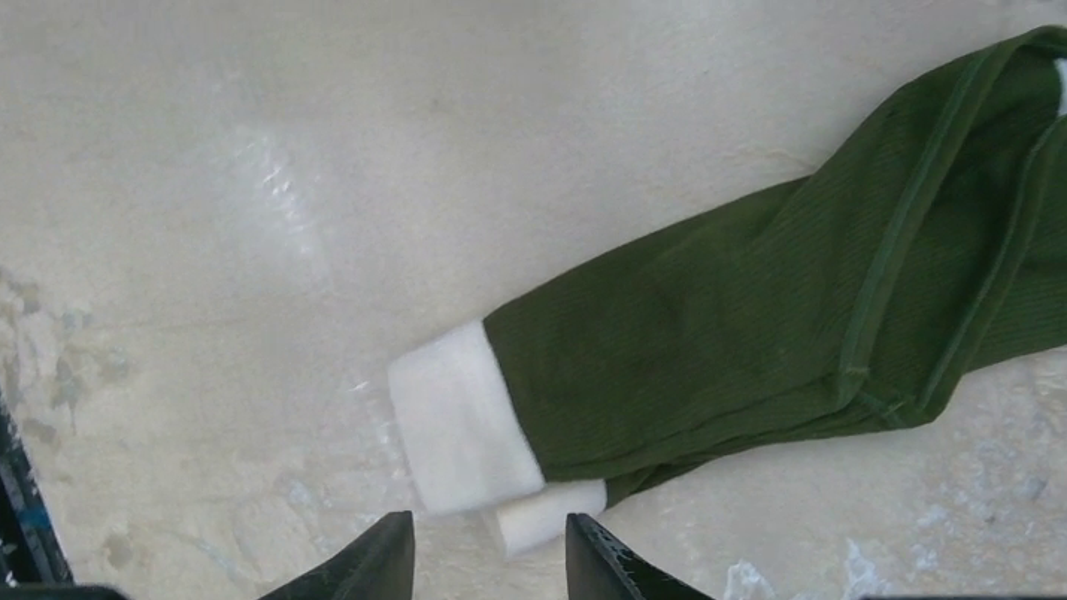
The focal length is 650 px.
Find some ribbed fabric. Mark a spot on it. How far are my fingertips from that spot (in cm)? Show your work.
Where the fingertips would meet: at (489, 523), depth ≈ 14.6 cm
Ribbed fabric: at (793, 318), depth ≈ 19.8 cm
Forward = object depth - fingertip depth = 19.8 - 14.6 = 5.2 cm
Right of the fingertips ≈ 9.3 cm
Down from the fingertips ≈ -5.0 cm
Straight-line distance = √(forward² + right² + down²) = √(5.2² + 9.3² + (-5.0)²) = 11.8 cm
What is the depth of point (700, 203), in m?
0.218
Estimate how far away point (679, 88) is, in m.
0.217
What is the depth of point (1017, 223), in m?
0.190
